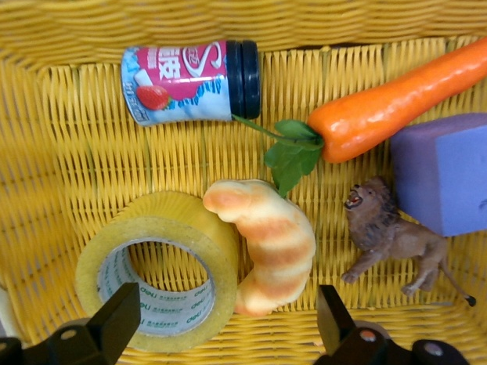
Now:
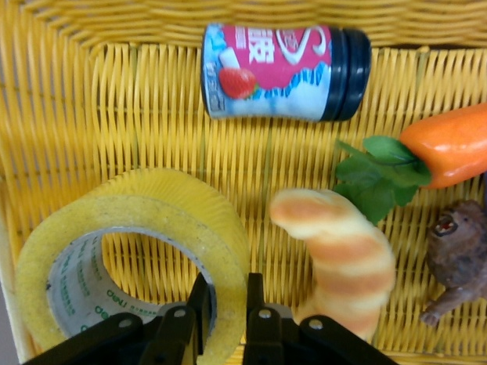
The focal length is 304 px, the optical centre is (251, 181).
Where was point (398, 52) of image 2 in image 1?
[304, 52]
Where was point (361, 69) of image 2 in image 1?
[252, 75]
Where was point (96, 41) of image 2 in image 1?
[40, 66]
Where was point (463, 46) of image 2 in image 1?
[359, 43]
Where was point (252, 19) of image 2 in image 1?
[167, 39]
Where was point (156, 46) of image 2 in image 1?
[94, 65]
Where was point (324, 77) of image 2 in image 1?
[223, 86]
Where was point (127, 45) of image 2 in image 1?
[68, 67]
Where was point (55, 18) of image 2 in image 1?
[0, 51]
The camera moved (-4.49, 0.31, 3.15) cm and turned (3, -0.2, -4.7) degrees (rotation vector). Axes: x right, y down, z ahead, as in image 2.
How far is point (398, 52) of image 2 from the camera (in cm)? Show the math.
Same point in image 1: (304, 52)
Lens distortion: small
With the camera's turn undone = (304, 52) rotated by (-3, 0.2, 4.7) degrees = (314, 75)
Shift in x = 314 - 398 = -84 px
Pixels from centre = 314 - 251 = 63 px
Depth = (focal length × move right - pixels from centre × move ahead) / shift = (304 × (-4.49) - 63 × 3.15) / (-84) = (-1364.96 - 198.45) / (-84) = -1563.41 / (-84) = 18.6 cm
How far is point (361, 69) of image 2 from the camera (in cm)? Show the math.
Same point in image 1: (252, 75)
Lens distortion: small
With the camera's turn undone = (252, 75) rotated by (-3, 0.2, 4.7) degrees = (261, 93)
Shift in x = 261 - 361 = -100 px
Pixels from centre = 261 - 251 = 10 px
Depth = (focal length × move right - pixels from centre × move ahead) / shift = (304 × (-4.49) - 10 × 3.15) / (-100) = (-1364.96 - 31.5) / (-100) = -1396.46 / (-100) = 14.0 cm
